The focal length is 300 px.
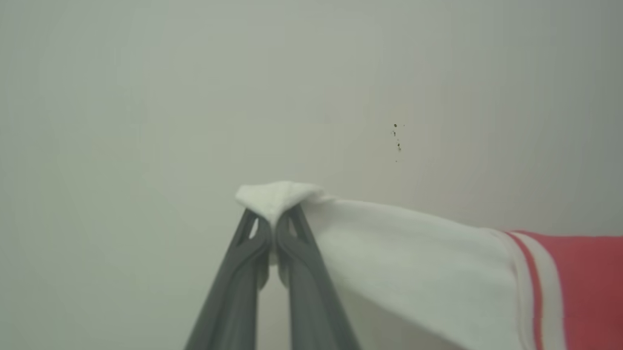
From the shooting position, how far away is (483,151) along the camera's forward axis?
394 millimetres

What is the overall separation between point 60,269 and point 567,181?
65.9 centimetres

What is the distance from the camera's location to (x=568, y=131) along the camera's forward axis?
40.7 centimetres

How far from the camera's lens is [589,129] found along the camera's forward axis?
1.346 ft

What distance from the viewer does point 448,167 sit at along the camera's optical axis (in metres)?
0.388

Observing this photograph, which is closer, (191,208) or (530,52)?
(191,208)

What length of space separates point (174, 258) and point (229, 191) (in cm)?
10.7

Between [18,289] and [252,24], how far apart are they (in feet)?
1.480

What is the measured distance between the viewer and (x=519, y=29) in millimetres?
412

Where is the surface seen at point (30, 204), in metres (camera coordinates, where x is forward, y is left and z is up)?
(0.330, 0.352, -0.037)

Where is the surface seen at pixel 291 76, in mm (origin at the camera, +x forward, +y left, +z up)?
(370, 25, 123)

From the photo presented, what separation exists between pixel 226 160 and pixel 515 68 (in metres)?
0.389

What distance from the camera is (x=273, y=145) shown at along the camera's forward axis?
365 millimetres

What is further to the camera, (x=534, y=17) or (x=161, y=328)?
(x=534, y=17)

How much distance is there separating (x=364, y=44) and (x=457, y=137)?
0.170 meters

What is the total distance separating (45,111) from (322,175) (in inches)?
13.88

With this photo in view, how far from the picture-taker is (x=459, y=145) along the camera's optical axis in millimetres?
390

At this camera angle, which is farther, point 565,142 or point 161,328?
point 565,142

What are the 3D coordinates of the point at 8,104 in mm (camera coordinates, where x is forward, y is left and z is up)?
(319, 372, 88)

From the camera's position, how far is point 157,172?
1.139ft

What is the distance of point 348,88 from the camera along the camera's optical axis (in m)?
0.376
